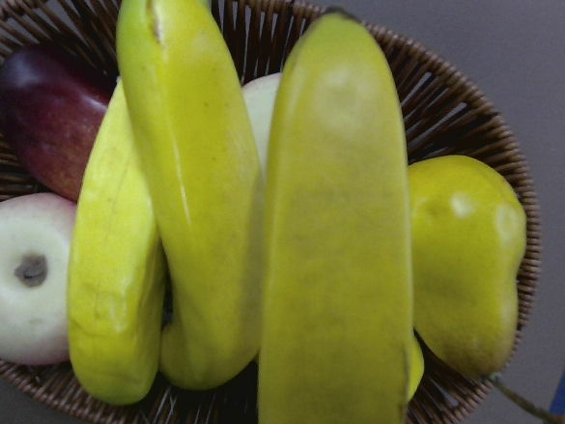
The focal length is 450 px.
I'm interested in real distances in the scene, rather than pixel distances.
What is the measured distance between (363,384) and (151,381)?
0.097 m

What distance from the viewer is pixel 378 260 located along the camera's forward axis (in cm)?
13.8

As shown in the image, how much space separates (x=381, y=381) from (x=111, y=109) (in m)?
0.137

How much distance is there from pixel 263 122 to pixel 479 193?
0.298 ft

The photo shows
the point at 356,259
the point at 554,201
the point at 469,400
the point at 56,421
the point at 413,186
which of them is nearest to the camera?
the point at 356,259

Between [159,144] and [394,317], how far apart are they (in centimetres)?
9.3

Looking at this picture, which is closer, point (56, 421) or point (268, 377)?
point (268, 377)

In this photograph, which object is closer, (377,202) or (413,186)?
(377,202)

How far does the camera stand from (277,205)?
139 millimetres

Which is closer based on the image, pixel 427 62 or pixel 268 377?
pixel 268 377

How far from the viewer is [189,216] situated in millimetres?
146

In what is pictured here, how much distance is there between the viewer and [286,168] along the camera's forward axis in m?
0.137

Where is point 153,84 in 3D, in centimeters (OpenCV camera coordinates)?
(-3.9, -3.9, 13.5)

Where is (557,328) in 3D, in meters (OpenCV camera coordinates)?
(0.161, 0.068, 0.262)

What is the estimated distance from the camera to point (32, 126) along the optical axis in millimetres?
198

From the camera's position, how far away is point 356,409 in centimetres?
14.4

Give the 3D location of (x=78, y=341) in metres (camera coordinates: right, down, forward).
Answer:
(-0.077, 0.049, 0.169)

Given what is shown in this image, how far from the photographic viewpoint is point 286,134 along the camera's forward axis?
0.138m

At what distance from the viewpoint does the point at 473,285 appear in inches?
7.03

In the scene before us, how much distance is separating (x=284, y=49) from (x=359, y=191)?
116 millimetres

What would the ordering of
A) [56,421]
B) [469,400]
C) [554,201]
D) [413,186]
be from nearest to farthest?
[413,186] → [469,400] → [554,201] → [56,421]

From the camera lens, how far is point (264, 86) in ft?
0.597

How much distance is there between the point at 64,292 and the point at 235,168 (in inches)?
3.88
